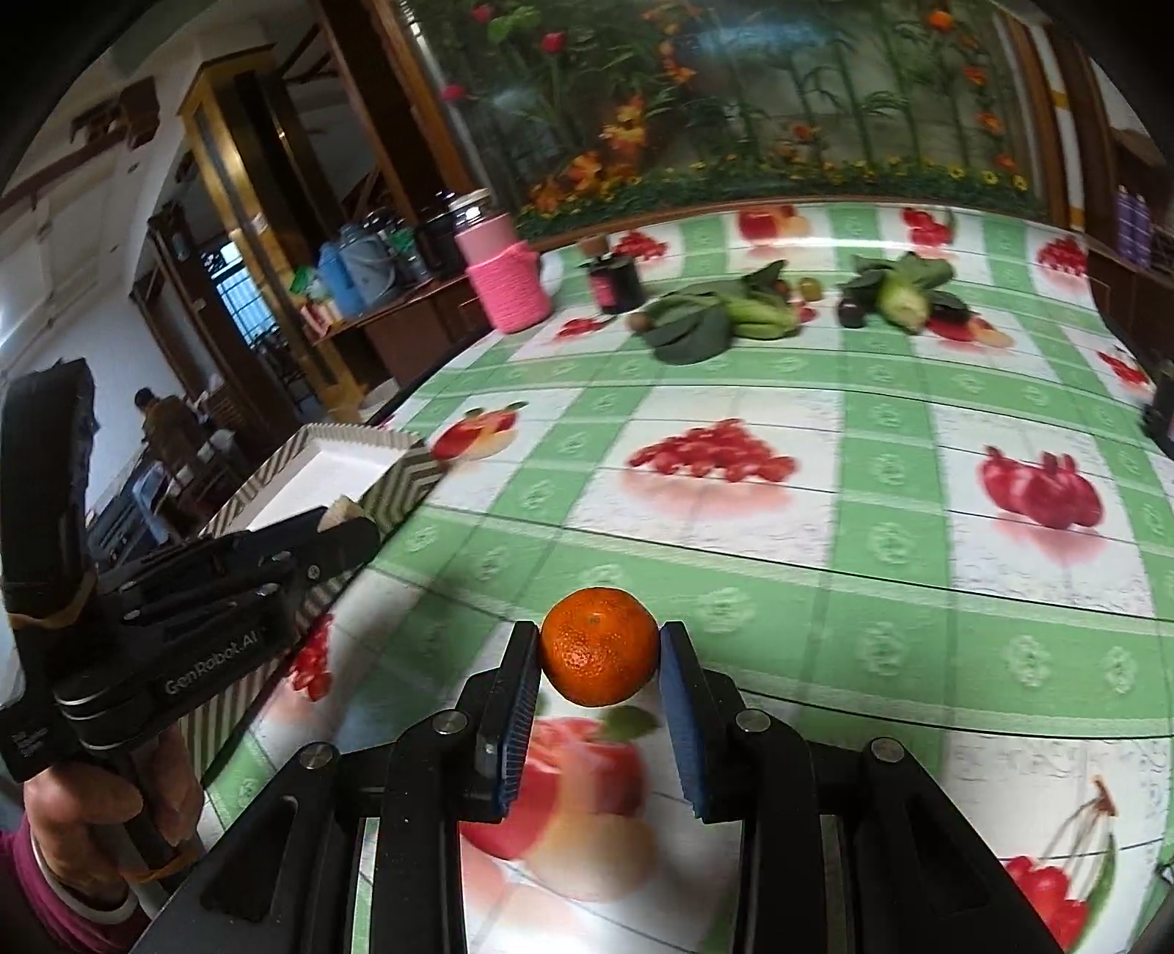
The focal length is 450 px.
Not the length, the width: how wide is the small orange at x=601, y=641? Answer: about 1.2 in
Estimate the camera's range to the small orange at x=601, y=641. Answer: about 4.3 in
